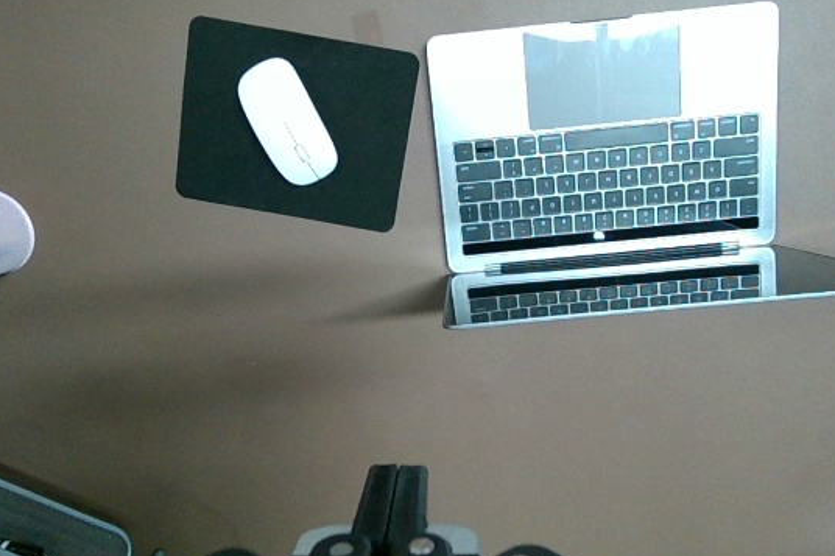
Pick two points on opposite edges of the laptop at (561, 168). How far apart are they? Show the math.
Real span: about 30.2 cm
Edge pixels: (440, 180), (775, 149)
Apparent span = sqrt((775 - 440)^2 + (180 - 149)^2) = 336 px
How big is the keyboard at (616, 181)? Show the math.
Real span: about 27.2 cm
Edge pixels: (458, 197), (759, 167)
Apparent span = sqrt((759 - 458)^2 + (197 - 167)^2) = 302 px
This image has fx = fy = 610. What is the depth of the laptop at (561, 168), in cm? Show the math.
Depth = focal length * real span / apparent span = 610 * 30.2 / 336 = 54.8 cm
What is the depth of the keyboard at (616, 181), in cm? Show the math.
Depth = focal length * real span / apparent span = 610 * 27.2 / 302 = 54.9 cm
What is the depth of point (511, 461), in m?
0.610
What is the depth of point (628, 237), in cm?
55.6
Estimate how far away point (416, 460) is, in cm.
61.2
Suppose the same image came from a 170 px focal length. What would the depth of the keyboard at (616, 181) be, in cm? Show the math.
Depth = focal length * real span / apparent span = 170 * 27.2 / 302 = 15.3 cm
